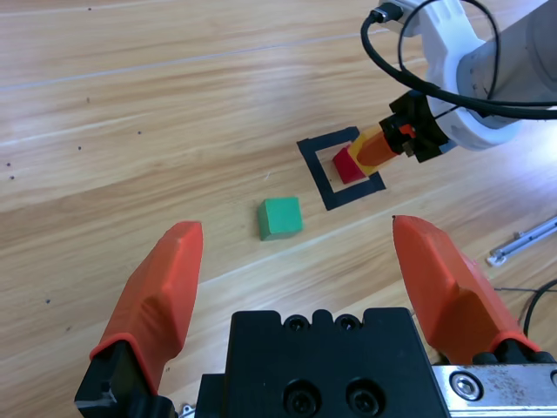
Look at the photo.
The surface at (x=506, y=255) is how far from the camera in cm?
49.3 centimetres
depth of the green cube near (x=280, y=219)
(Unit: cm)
38.3 centimetres
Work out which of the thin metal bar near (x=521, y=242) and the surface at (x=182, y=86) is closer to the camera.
the surface at (x=182, y=86)
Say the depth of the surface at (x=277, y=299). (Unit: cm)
39.8 centimetres
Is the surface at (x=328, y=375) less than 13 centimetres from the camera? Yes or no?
yes
